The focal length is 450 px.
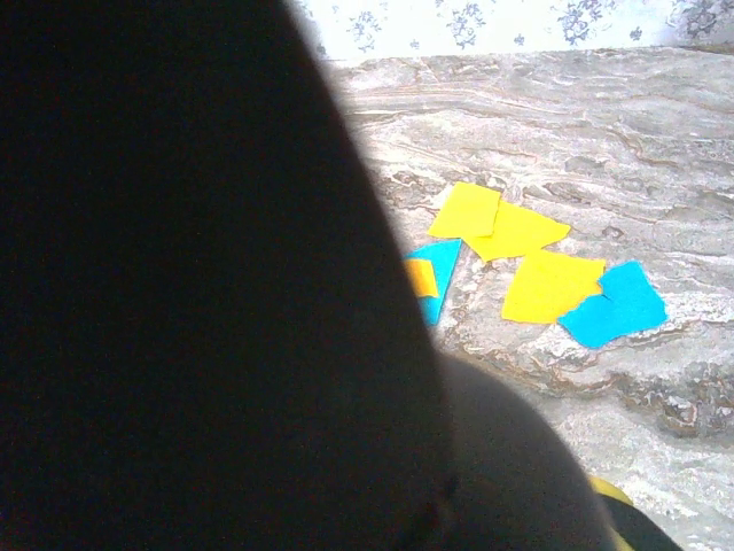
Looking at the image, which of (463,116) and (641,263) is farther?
(463,116)

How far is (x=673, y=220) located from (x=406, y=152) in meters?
0.229

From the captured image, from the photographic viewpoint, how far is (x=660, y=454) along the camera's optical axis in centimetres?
24.5

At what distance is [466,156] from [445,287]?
0.148 metres

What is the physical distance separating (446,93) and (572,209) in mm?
201

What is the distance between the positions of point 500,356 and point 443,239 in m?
0.108

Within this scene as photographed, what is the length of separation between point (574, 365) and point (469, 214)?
0.479 ft

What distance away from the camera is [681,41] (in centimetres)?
46.2

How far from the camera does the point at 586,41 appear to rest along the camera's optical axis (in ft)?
1.573

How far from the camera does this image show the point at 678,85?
1.398 ft

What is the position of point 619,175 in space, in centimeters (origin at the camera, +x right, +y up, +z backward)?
(21.0, 8.4, -37.1)

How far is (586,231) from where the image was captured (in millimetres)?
342

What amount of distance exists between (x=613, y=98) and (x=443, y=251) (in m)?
0.249

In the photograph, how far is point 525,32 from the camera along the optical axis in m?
0.484

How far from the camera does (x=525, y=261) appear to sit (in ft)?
1.096

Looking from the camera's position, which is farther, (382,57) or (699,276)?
(382,57)

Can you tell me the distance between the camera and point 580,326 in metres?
0.295

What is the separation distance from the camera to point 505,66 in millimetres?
490

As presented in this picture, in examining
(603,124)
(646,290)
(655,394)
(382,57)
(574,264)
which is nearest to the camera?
(655,394)

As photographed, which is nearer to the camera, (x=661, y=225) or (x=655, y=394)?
(x=655, y=394)

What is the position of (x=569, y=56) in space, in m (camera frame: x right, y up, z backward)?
(0.218, 0.238, -0.482)

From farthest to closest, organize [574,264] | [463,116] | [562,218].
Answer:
1. [463,116]
2. [562,218]
3. [574,264]

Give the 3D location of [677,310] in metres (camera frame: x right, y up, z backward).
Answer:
(0.204, -0.023, -0.293)
